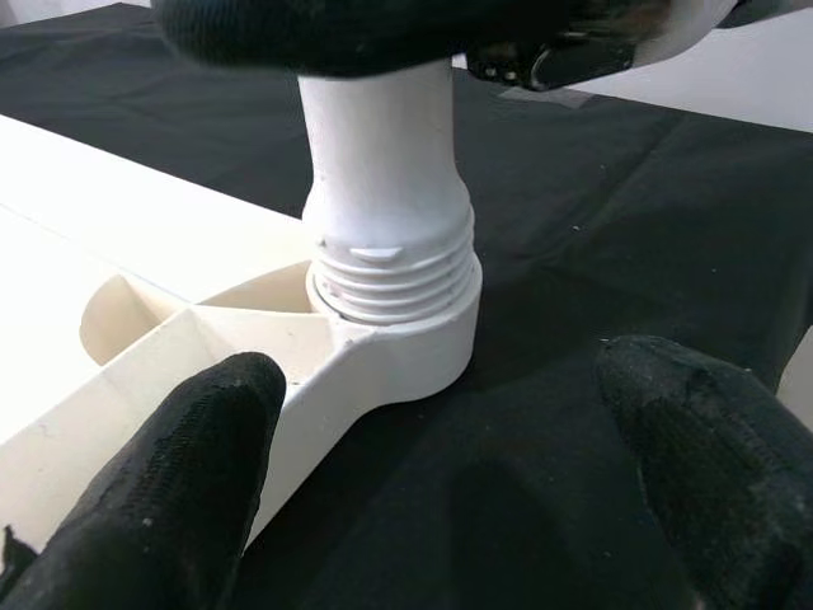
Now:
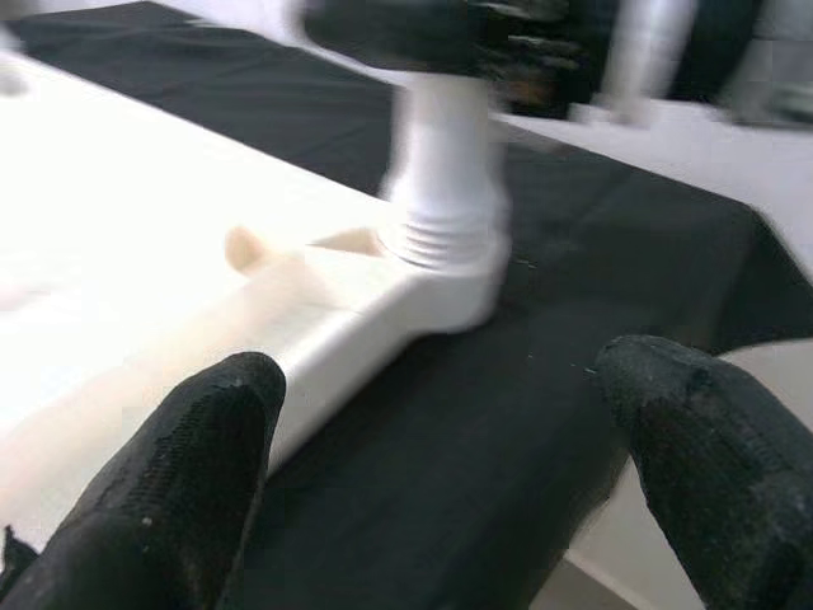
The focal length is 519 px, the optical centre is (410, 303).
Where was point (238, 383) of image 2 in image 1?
on the gripper
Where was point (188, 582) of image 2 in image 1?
on the gripper
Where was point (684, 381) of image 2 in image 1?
on the gripper
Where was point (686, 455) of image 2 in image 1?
on the gripper
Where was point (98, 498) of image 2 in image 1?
on the gripper
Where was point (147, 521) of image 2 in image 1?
on the gripper
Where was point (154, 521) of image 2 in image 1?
on the gripper
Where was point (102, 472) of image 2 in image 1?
on the gripper
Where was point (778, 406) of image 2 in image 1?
on the gripper
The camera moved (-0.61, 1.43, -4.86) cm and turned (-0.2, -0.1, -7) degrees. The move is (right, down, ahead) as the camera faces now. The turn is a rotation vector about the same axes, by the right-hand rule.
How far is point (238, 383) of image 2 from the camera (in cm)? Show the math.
Same point in image 1: it moves with the camera, so can't triangulate
Depth ~ 8.3 cm
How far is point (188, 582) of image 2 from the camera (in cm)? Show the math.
Same point in image 1: it moves with the camera, so can't triangulate
Depth ~ 6.3 cm
